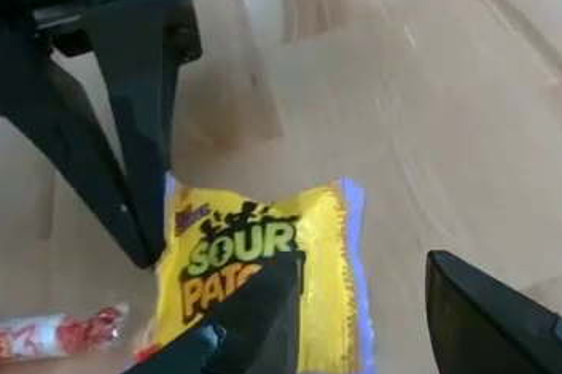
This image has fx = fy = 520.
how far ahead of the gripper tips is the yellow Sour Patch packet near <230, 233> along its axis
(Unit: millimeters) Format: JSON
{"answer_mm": 36}

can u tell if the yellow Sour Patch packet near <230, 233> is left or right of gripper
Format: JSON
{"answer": "left"}

